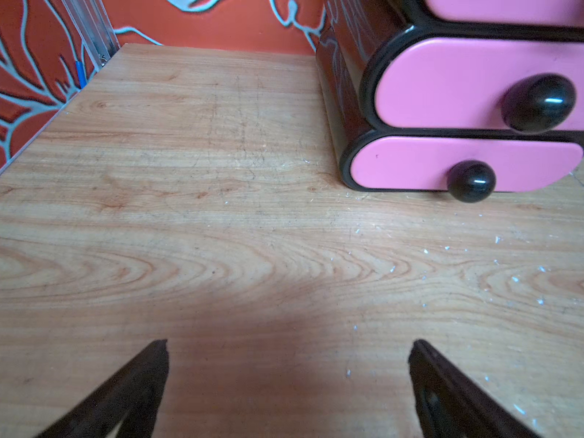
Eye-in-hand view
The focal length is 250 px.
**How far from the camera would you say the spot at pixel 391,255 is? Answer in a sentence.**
The range from the camera to the spot at pixel 391,255 is 18.6cm.

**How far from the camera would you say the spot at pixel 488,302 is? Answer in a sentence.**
The range from the camera to the spot at pixel 488,302 is 17.1cm.

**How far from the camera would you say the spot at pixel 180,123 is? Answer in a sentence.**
The range from the camera to the spot at pixel 180,123 is 26.4cm.

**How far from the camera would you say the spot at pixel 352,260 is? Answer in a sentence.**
The range from the camera to the spot at pixel 352,260 is 18.2cm.

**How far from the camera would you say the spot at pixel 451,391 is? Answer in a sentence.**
The range from the camera to the spot at pixel 451,391 is 7.3cm.

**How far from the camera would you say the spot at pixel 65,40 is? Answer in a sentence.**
The range from the camera to the spot at pixel 65,40 is 30.6cm.

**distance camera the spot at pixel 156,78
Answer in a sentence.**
The z-distance from the camera to the spot at pixel 156,78 is 32.0cm.

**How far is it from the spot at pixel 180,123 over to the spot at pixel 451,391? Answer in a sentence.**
The actual distance between the spot at pixel 180,123 and the spot at pixel 451,391 is close to 29.3cm.

